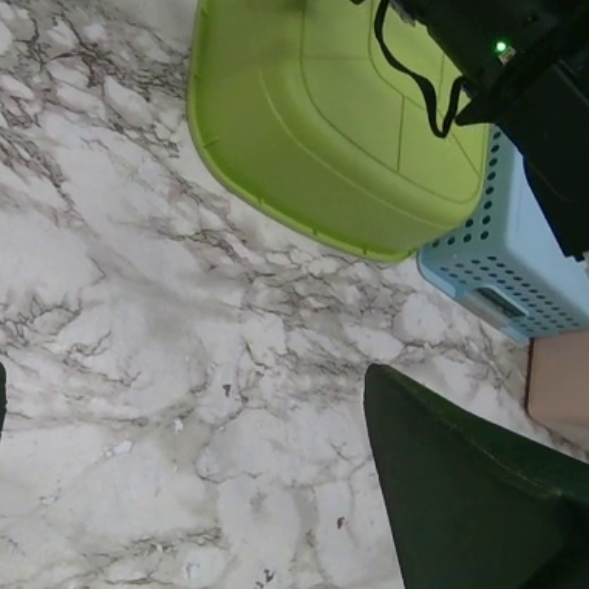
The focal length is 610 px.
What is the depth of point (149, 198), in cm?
40.1
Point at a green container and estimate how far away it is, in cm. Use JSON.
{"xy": [306, 124], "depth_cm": 39.0}
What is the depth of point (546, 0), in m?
0.248
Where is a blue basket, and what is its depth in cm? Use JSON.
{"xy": [503, 266], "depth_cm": 53.4}
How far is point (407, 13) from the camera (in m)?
0.294
